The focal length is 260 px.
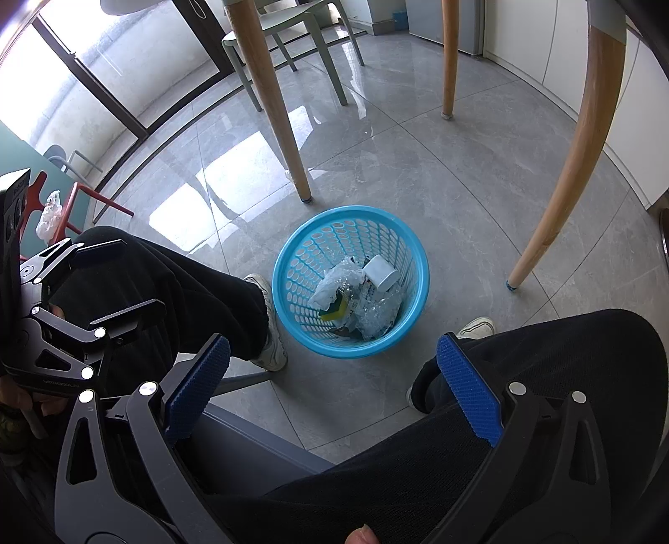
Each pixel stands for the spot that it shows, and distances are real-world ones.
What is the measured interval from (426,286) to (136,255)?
417 millimetres

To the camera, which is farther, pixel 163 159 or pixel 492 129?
pixel 163 159

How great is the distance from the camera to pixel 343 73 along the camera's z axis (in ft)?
3.421

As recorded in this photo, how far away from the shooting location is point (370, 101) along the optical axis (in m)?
0.912

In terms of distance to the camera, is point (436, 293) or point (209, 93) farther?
point (209, 93)

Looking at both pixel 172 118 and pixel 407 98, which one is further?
pixel 172 118

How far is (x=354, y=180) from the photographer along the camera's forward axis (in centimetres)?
78.7

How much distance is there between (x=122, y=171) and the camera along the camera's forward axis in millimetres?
1379

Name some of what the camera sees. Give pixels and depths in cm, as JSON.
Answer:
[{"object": "yellow scrap", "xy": [334, 312], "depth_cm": 52.5}]

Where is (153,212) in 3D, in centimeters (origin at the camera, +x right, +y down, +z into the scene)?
(-89.8, -26.0, 104.6)

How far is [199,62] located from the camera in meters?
1.697

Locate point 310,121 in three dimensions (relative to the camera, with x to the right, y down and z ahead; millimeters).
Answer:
(-94, -592, 950)

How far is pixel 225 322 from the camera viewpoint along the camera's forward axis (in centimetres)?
43.3

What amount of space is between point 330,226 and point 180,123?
1.576 m

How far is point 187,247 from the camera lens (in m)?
0.886

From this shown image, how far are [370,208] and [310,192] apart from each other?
35.9cm

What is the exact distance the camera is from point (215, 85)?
1.389m

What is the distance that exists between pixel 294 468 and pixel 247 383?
385 mm
